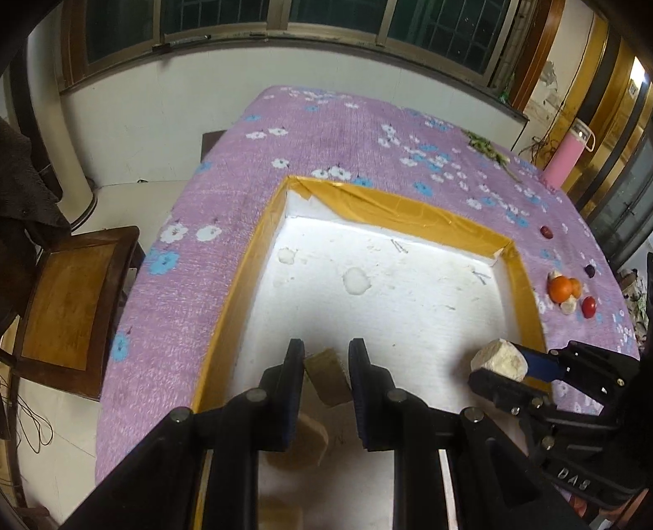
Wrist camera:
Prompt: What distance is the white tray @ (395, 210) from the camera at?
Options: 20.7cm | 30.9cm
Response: 20.7cm

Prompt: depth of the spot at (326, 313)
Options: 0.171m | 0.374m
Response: 0.171m

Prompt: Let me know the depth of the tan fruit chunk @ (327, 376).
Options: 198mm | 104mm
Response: 104mm

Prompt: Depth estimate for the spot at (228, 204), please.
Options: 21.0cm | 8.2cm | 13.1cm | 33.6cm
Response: 21.0cm

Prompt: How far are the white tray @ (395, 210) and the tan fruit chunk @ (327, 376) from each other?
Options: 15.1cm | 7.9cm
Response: 15.1cm

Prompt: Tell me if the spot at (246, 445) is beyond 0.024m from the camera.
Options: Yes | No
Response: Yes

